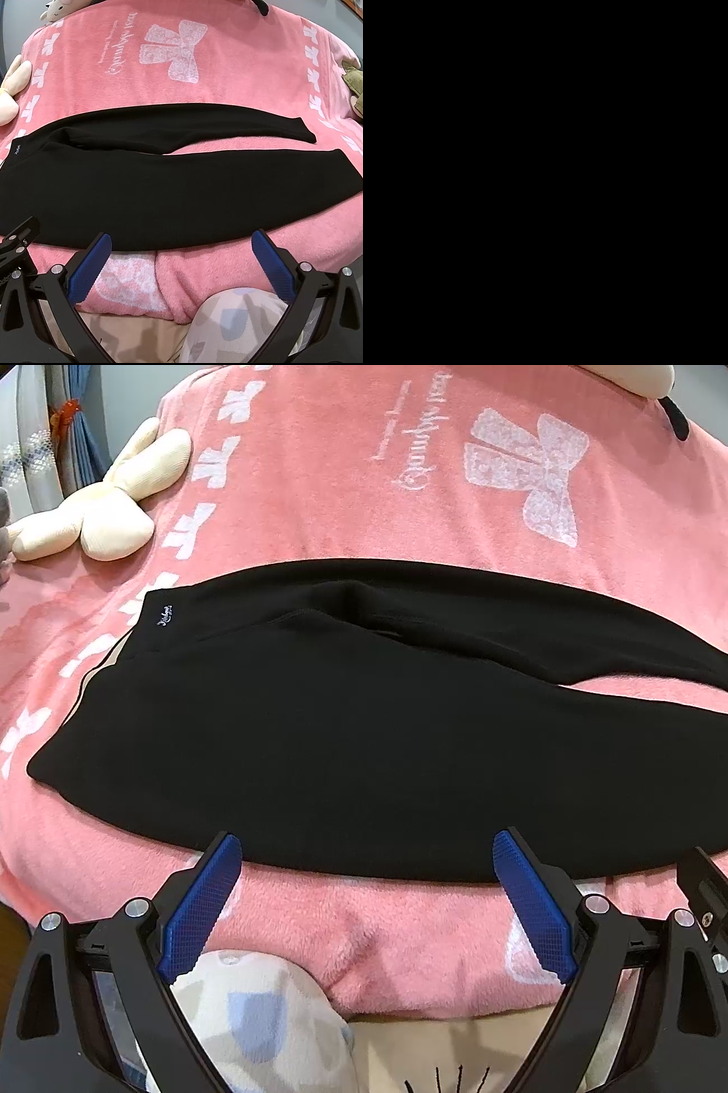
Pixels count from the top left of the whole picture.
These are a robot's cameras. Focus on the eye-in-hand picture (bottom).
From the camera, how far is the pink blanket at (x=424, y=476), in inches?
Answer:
Maybe 16.3 inches.
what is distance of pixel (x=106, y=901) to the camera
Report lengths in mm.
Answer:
About 189 millimeters from the camera.
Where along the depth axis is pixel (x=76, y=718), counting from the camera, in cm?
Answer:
I'd estimate 25.2 centimeters.
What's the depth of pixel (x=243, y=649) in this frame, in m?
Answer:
Around 0.274 meters.
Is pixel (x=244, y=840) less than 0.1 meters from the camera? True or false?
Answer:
False.
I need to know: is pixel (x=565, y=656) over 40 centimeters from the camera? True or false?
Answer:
False.
